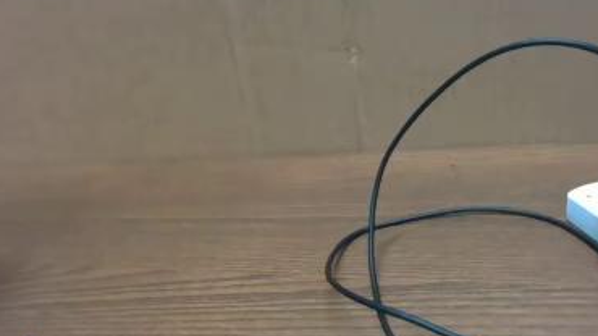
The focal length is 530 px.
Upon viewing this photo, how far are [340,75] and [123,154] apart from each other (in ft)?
1.15

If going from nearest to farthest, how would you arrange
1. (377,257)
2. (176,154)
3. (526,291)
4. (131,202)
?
(526,291) → (377,257) → (131,202) → (176,154)

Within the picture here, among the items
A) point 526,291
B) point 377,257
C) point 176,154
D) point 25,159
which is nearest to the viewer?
point 526,291

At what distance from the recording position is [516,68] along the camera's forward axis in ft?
1.82

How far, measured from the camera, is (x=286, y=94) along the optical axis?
0.66 m

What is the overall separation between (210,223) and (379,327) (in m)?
0.24

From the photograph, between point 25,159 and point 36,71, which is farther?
point 25,159

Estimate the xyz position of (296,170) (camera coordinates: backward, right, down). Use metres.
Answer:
(-0.631, -0.002, 0.004)

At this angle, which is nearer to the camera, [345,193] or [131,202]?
[345,193]

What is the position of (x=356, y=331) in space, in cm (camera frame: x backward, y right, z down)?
(-35.9, 4.0, 11.5)

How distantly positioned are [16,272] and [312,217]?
0.986 feet

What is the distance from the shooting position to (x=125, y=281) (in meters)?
0.48

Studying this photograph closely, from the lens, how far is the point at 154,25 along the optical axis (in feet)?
2.21

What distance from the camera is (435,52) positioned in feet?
1.90

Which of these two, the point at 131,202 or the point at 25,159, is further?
the point at 25,159

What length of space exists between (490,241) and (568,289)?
8.0cm

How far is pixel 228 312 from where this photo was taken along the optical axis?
0.41m

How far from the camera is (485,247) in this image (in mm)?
420

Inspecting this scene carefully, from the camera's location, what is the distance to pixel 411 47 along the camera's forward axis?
58.4 centimetres

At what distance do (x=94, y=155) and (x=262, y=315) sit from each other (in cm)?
50.0

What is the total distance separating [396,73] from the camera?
0.60 meters

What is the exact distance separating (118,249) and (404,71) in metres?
0.36

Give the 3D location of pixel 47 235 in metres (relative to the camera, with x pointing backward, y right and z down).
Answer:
(-0.596, -0.280, 0.076)
